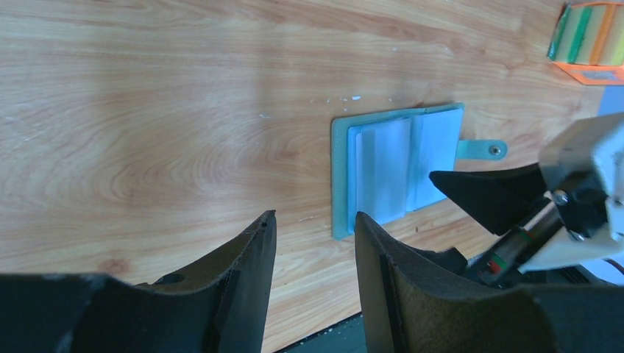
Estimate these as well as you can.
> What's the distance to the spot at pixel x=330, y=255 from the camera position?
In camera coordinates, the spot at pixel x=330, y=255 has a depth of 278 millimeters.
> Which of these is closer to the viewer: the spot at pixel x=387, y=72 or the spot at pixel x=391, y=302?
Of the spot at pixel x=387, y=72 and the spot at pixel x=391, y=302, the camera is closer to the spot at pixel x=391, y=302.
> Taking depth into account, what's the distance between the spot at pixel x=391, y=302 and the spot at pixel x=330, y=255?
Between the spot at pixel x=391, y=302 and the spot at pixel x=330, y=255, the distance is 205 millimeters.
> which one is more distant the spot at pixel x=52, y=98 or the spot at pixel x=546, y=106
Between the spot at pixel x=52, y=98 and the spot at pixel x=546, y=106, the greater distance from the camera belongs to the spot at pixel x=546, y=106.
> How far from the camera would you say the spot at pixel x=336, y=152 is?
Looking through the camera, the spot at pixel x=336, y=152 is about 247 millimeters away.
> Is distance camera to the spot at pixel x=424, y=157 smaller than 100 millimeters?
No.
